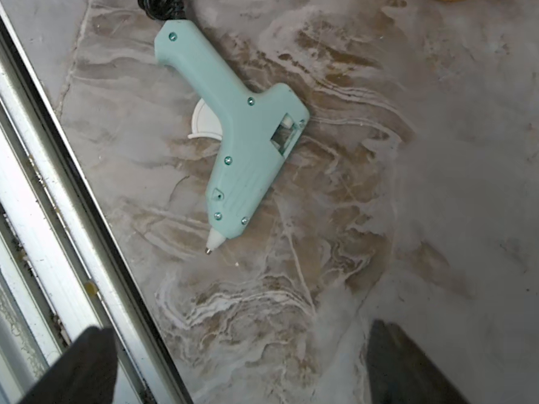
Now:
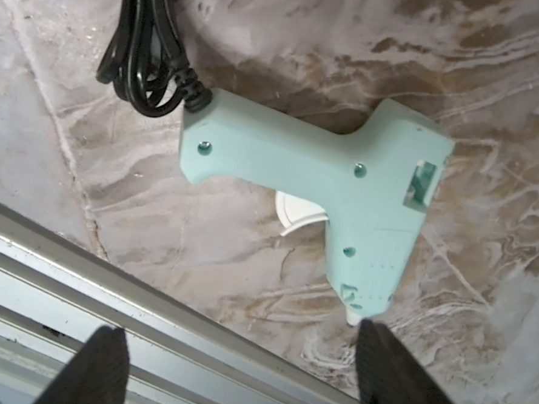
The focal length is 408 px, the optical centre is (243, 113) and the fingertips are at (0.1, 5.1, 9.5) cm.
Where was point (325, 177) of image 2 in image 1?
[231, 94]
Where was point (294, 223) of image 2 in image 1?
[199, 132]
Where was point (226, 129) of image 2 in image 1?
[189, 30]
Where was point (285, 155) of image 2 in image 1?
[214, 67]
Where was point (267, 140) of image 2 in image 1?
[207, 52]
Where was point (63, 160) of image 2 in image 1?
[76, 33]
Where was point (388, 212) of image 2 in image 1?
[260, 142]
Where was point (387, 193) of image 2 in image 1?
[263, 126]
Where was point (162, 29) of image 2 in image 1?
out of view
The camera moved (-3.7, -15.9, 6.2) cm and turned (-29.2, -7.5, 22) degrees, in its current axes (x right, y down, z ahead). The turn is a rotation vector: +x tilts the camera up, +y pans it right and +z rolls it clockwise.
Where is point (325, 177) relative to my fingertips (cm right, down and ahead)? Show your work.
Same point in image 1: (231, 94)
Lens distortion: small
Corrected for the turn = (231, 94) rotated by (29.2, 7.5, -22) degrees = (234, -139)
Disparity in y = -139 - 177 = -316 px
Pixels from centre = -139 - 113 = -252 px
Depth = (focal length * move down - pixels from centre * move ahead) / disparity = (408 * (-15.9) - (-252) * 6.2) / (-316) = (-6487.2 - (-1562.4)) / (-316) = -4924.8 / (-316) = 15.6 cm
Right of the camera ≈ 3.1 cm
Down from the camera ≈ 2.3 cm
From the fingertips = (right, down, depth) - fingertips = (3.1, 2.3, 15.6) - (0.1, 5.1, 9.5) = (3.0, -2.8, 6.1) cm
Would closing now pinch that exact spot? no
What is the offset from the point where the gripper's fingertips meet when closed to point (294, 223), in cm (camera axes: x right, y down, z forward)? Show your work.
Same point in image 1: (199, 132)
Lens distortion: small
Corrected for the turn = (199, 132) rotated by (29.2, 7.5, -22) degrees = (219, -78)
Disparity in y = -78 - 223 = -301 px
Pixels from centre = -78 - 113 = -191 px
Depth = (focal length * move down - pixels from centre * move ahead) / disparity = (408 * (-15.9) - (-191) * 6.2) / (-301) = (-6487.2 - (-1184.2)) / (-301) = -5303 / (-301) = 17.6 cm
Right of the camera ≈ 2.2 cm
Down from the camera ≈ 4.4 cm
From the fingertips = (right, down, depth) - fingertips = (2.2, 4.4, 17.6) - (0.1, 5.1, 9.5) = (2.1, -0.7, 8.1) cm
Would closing now pinch that exact spot? no
